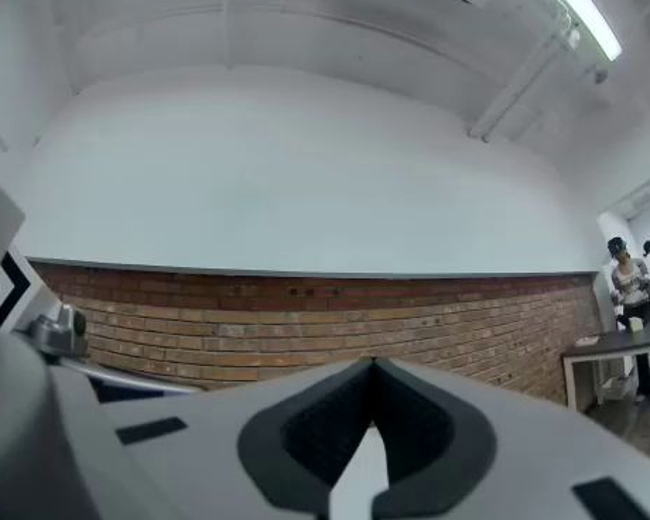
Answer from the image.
<question>is the spot at pixel (195, 284) closer than 140 cm to the camera
(Y/N)</question>
<answer>Y</answer>
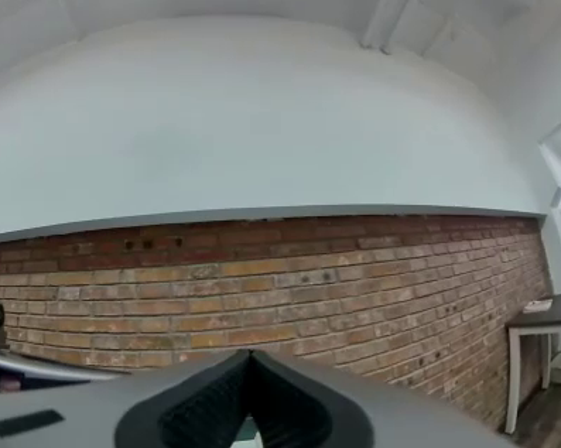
<question>is the spot at pixel (325, 222) closer than 200 cm to the camera
(Y/N)</question>
<answer>Y</answer>
